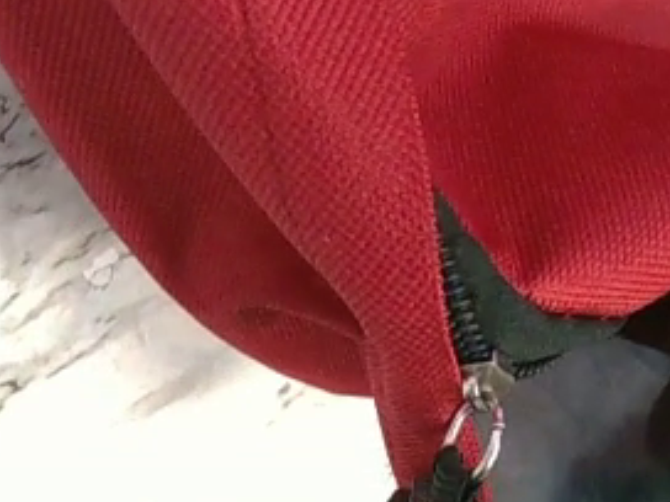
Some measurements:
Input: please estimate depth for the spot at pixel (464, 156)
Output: 14.0 cm, roughly.
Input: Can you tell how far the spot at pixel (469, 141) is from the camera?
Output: Maybe 14.3 cm.
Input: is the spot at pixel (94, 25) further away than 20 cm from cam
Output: no
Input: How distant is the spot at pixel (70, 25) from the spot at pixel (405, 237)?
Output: Around 5.4 cm, point to point.
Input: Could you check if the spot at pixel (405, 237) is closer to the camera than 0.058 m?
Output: no
